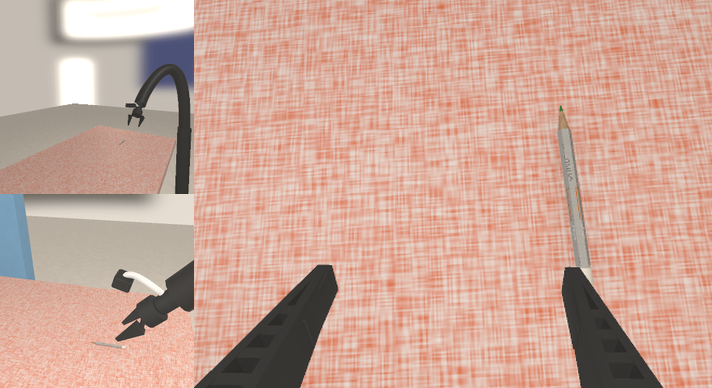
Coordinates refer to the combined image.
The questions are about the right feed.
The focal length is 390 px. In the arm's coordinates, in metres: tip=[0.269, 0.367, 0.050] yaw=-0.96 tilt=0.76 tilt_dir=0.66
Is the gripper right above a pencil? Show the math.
Pencil: at (573, 197)
Where the gripper would land if lowered straight down: (475, 267)
Error right in the picture ≈ 0.051 m
Error up in the picture ≈ 0.036 m
Picture right, in the arm's axes = (cos(yaw), sin(yaw)) = (cos(-0.96), sin(-0.96)) = (0.574, -0.819)
Picture up, in the arm's axes = (-sin(yaw), cos(yaw)) = (0.819, 0.574)
Move = error right × picture right + error up × picture up = 0.051 × (0.574, -0.819) + 0.036 × (0.819, 0.574) = (0.059, -0.021) m
New position = tip + move = (0.269, 0.367) + (0.059, -0.021) = (0.328, 0.346) m
Distance to move = √(0.059² + (-0.021)²) = 0.063 m
Lined up (within 0.02 m)? 0.063 ≥ 0.02, so no
